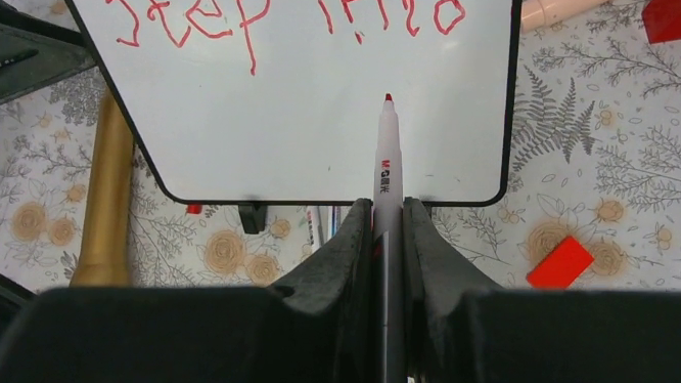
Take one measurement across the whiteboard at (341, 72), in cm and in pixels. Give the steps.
Physical size ≈ 29.5 cm
Endpoints: (113, 90), (516, 60)
Size in pixels = √((516 − 113)² + (90 − 60)²) = 404 px
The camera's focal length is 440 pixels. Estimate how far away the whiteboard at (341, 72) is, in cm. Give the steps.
Depth = focal length × physical size ÷ size in pixels = 440 × 29.5 ÷ 404 = 32.1 cm
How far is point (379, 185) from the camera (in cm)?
15.1
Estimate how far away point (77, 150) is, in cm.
45.1
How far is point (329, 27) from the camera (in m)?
0.286
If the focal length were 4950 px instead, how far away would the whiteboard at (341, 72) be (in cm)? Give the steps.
Depth = focal length × physical size ÷ size in pixels = 4950 × 29.5 ÷ 404 = 361.4 cm
